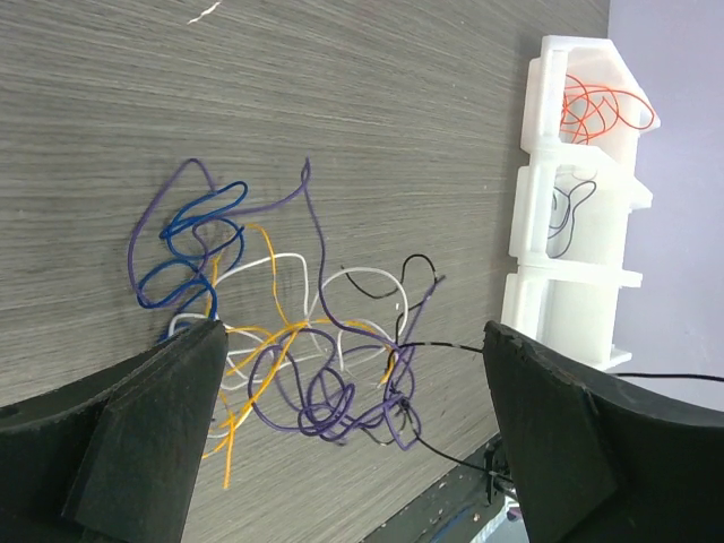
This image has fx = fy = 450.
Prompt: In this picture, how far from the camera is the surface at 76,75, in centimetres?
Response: Maybe 18.8 cm.

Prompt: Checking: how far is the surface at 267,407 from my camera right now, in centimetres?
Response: I'd say 27.9 cm.

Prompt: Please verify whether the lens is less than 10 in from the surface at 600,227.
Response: no

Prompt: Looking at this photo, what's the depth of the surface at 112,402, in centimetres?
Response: 8.0 cm from the camera.

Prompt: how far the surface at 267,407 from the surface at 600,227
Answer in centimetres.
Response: Around 48.3 cm.

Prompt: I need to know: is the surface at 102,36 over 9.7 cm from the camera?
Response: yes

